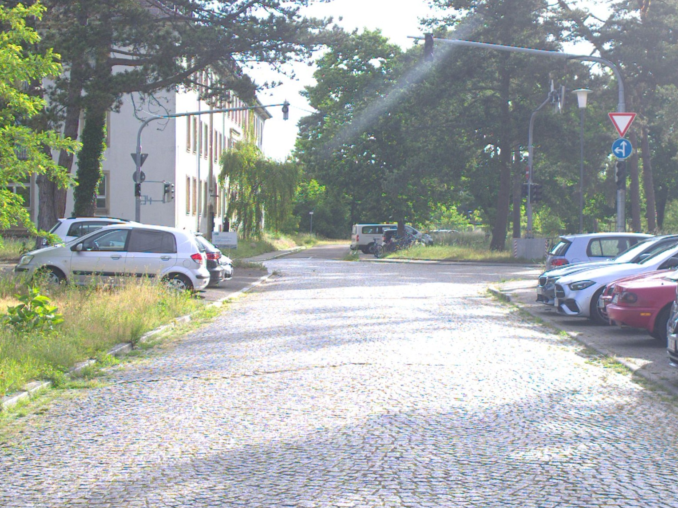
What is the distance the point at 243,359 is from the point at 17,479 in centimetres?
834

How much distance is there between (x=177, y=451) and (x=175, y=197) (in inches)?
2710

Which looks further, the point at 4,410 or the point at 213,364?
the point at 213,364

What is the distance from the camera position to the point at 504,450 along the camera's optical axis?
10557 mm

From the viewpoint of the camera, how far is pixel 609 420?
1262 cm

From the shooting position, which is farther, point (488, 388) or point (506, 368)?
point (506, 368)

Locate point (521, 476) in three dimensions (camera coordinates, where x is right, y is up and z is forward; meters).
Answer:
(1.12, -1.37, 9.40)

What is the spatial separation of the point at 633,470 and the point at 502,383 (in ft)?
17.8

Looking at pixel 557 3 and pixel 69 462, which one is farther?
pixel 557 3

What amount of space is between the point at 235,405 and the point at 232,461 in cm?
305

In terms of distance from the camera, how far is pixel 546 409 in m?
13.1

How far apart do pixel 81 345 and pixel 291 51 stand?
3624cm

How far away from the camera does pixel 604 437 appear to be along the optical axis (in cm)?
1145

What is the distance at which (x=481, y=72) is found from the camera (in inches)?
2845

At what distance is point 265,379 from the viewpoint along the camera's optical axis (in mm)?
15412

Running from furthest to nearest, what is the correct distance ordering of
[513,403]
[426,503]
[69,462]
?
1. [513,403]
2. [69,462]
3. [426,503]

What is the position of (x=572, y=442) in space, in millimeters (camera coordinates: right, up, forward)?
(1705, -1368, 11112)

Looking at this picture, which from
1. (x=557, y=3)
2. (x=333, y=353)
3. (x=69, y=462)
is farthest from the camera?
(x=557, y=3)

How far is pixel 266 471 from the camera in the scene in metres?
9.45

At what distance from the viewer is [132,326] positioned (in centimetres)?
2072

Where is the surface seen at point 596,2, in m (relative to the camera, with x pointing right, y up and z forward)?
(12.69, 12.31, 75.06)

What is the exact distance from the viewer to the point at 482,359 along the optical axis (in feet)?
58.9

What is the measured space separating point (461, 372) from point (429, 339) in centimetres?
451
